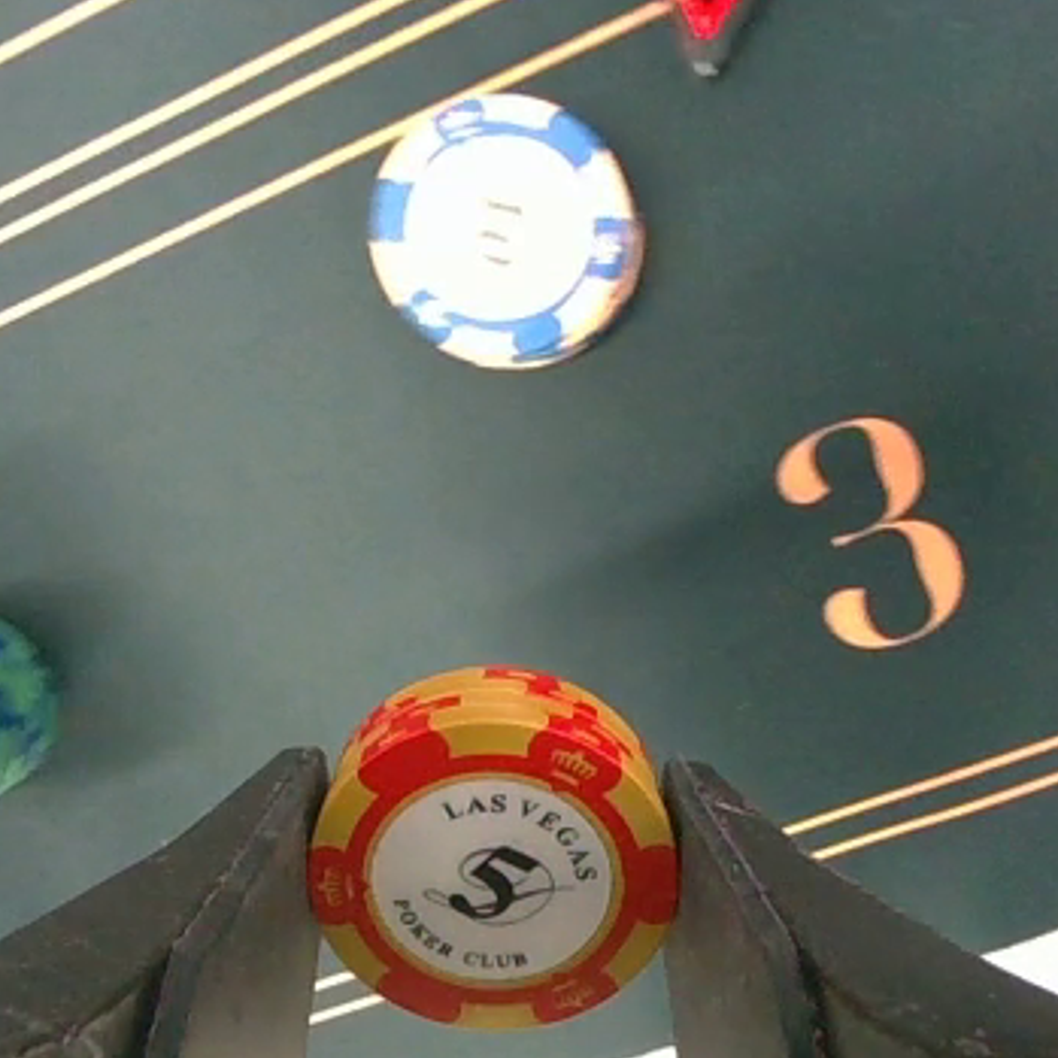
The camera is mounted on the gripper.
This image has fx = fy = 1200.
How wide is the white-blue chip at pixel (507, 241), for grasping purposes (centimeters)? about 4.3 centimeters
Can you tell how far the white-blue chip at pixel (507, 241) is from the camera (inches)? about 7.4 inches
